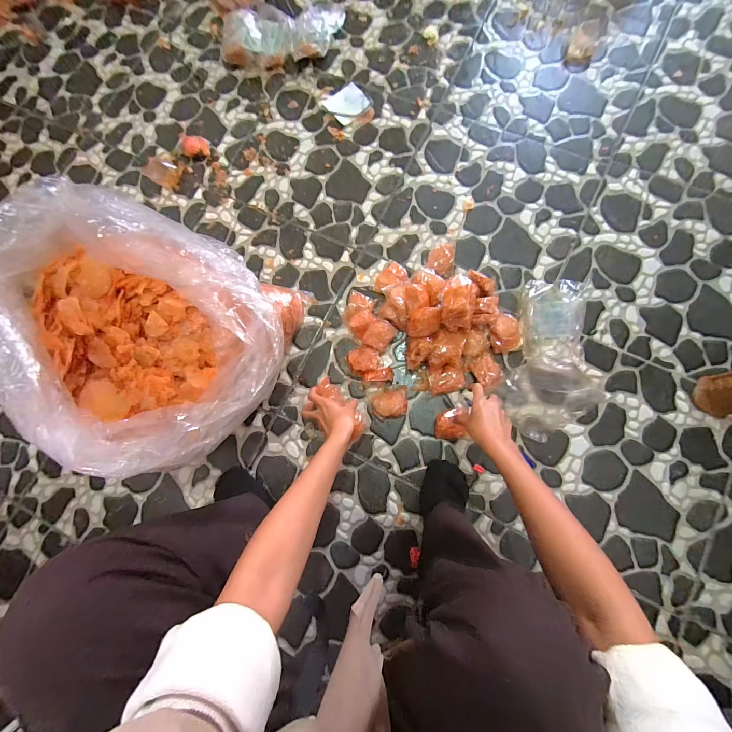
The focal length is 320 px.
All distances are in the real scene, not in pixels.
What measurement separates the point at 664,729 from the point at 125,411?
0.58 metres

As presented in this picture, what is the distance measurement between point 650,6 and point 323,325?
99.3 centimetres

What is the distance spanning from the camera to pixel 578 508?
22.32 inches

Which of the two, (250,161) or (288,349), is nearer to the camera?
(288,349)

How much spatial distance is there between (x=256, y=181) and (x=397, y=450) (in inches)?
26.91

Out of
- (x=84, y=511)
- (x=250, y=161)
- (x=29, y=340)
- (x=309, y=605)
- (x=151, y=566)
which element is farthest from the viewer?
(x=250, y=161)

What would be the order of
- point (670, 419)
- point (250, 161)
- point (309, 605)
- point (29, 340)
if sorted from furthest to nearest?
point (250, 161), point (670, 419), point (309, 605), point (29, 340)

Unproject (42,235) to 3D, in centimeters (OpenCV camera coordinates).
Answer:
(-43.0, -17.4, 42.5)

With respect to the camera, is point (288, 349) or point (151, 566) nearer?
point (151, 566)

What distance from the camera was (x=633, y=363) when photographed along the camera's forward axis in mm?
604

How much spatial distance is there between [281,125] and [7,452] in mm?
927

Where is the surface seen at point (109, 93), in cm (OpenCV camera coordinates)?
(-63.7, -67.9, 79.5)

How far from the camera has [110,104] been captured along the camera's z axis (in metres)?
0.79

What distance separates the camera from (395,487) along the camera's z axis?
61.0cm

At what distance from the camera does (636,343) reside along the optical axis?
0.61 meters

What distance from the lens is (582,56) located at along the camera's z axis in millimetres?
705

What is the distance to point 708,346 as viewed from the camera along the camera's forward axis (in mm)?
594

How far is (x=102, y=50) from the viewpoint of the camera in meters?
0.81

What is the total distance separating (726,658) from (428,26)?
1340 mm

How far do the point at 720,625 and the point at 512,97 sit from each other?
1.06 m

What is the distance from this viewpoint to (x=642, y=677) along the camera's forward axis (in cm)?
20.6

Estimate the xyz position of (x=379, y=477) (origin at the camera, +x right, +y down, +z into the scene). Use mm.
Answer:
(26, 214, 617)

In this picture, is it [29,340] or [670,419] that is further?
[670,419]
